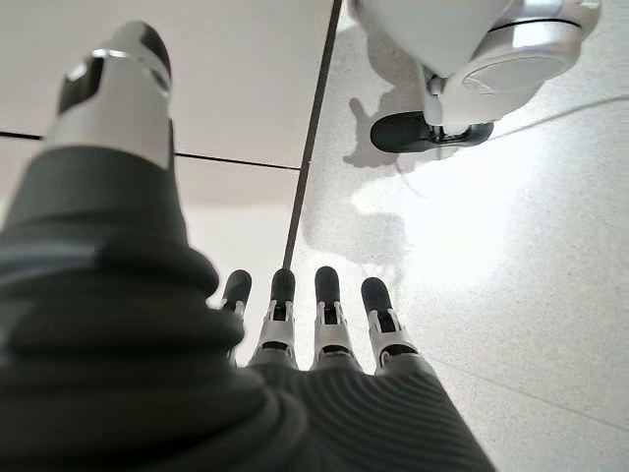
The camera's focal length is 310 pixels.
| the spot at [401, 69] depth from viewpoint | 56.1 cm |
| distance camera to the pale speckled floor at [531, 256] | 52.2 cm |
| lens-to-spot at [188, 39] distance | 28.0 cm |
